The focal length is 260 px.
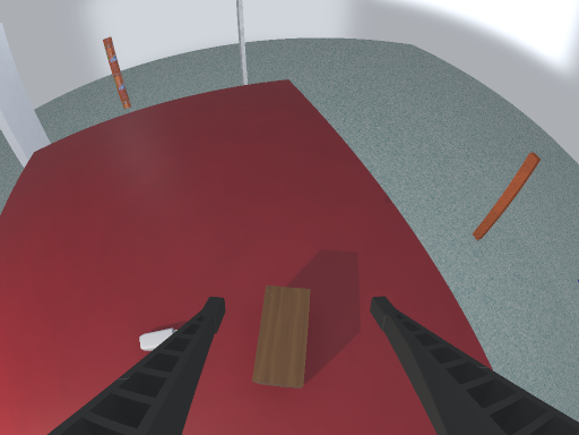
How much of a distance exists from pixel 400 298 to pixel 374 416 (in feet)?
0.42

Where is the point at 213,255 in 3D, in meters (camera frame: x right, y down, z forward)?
(-0.089, 0.044, 0.293)

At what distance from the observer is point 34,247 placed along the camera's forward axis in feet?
0.93

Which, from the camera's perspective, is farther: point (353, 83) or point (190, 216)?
point (353, 83)

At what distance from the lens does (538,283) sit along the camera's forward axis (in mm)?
978

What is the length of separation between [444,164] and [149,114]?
5.863ft

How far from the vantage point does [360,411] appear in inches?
7.34

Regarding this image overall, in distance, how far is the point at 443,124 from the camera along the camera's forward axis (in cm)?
198.4

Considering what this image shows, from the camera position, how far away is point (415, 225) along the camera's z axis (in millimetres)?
1242

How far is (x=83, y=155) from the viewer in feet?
1.42

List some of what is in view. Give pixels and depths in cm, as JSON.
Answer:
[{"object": "plug", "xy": [154, 339], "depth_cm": 21.5}, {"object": "block", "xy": [283, 338], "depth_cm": 19.2}]

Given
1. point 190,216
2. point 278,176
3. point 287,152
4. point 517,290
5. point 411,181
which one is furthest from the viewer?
point 411,181

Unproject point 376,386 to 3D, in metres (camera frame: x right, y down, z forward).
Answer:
(0.082, 0.160, 0.201)

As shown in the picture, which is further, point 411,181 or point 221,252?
point 411,181

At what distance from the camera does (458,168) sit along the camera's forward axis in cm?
157.4

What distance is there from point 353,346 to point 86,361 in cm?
29.4

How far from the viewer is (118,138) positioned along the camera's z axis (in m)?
0.46

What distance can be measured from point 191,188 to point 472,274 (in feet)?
4.26
